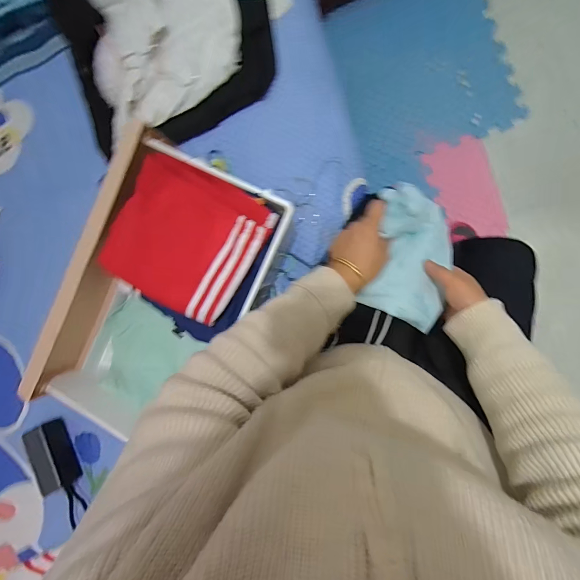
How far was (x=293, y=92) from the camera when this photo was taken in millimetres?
557

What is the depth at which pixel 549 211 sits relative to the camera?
36.08 inches

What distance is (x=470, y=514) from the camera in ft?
0.612

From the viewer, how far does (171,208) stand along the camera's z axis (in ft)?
1.546

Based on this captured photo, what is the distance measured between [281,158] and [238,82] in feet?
0.517

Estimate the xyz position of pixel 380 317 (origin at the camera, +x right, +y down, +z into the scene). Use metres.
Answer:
(0.131, 0.040, 0.446)

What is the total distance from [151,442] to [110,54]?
0.663 metres

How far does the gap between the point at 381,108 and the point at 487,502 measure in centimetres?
101.9

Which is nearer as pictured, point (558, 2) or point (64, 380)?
point (64, 380)

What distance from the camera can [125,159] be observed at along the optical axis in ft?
1.483

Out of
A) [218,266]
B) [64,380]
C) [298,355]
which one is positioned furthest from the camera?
[64,380]

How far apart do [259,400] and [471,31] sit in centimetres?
121.9

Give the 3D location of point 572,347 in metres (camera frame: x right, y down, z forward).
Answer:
(0.851, 0.174, 0.928)

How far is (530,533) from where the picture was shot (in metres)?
0.181

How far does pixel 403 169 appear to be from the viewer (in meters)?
0.946

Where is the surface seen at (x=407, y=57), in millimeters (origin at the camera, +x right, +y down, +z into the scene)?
(361, -714, 944)

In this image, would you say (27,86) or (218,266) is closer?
(218,266)

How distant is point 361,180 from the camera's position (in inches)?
22.67

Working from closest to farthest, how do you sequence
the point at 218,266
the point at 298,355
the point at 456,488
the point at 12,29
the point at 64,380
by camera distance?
the point at 456,488 → the point at 298,355 → the point at 218,266 → the point at 64,380 → the point at 12,29

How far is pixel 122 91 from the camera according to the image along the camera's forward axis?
0.555 metres

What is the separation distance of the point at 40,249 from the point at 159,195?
47.4 cm

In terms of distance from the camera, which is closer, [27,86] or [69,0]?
[69,0]

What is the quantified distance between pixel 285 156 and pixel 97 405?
58.0 cm
